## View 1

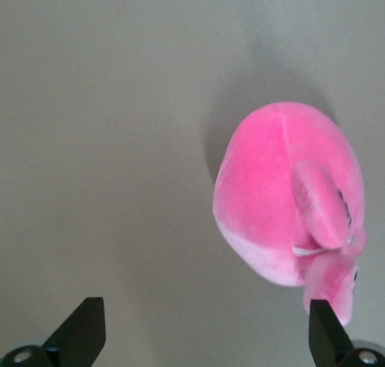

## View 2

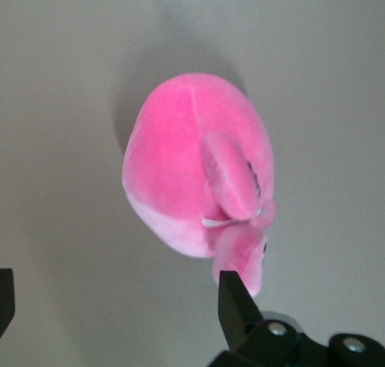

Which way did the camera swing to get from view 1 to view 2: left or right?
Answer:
right
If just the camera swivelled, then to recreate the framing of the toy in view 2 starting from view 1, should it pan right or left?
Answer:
right
